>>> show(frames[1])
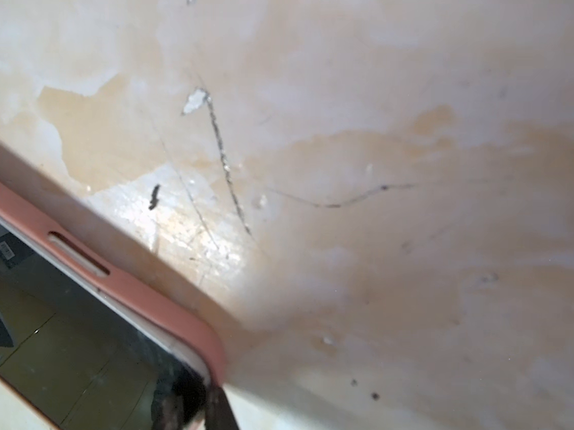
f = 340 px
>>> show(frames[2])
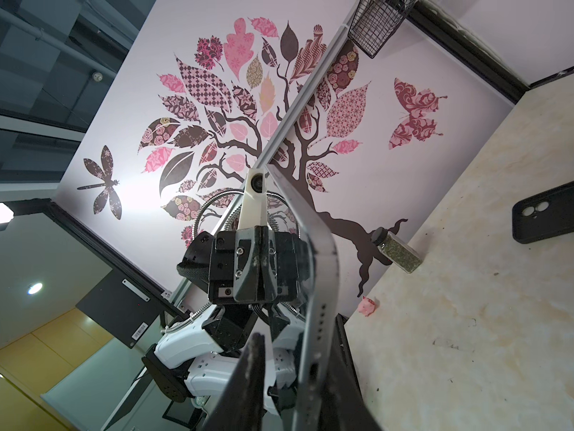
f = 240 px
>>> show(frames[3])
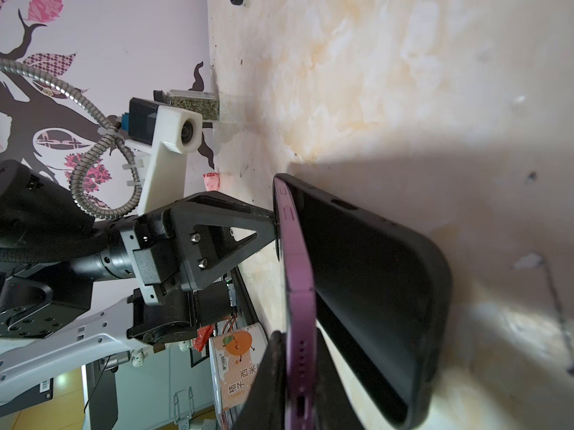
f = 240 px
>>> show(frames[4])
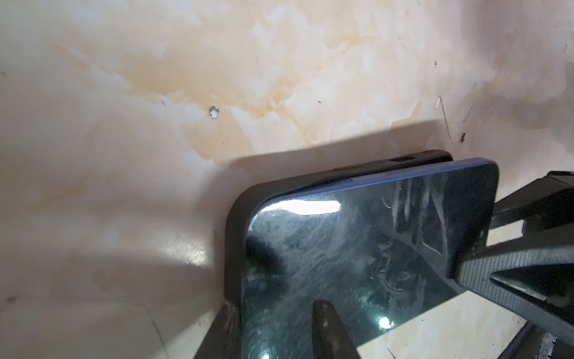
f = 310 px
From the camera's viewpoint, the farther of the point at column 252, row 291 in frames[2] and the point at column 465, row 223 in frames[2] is the point at column 465, row 223 in frames[2].
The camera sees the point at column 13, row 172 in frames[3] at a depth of 6.8in.
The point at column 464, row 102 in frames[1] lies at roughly 2.9in from the camera.
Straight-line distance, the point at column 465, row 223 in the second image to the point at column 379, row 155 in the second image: 10.8in.
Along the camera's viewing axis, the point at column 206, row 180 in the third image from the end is 28.1in out.
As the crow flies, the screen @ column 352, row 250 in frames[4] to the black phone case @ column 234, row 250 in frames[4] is 1.9in.
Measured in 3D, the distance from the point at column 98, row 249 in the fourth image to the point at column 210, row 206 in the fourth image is 1.3in.
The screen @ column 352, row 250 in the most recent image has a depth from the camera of 4.7in.
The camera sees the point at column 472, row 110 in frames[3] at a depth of 2.7in.
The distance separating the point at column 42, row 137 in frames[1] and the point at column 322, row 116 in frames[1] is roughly 3.1in.
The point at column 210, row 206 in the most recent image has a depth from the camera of 3.9in.
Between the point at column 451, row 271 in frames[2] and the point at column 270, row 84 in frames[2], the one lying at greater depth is the point at column 270, row 84 in frames[2].
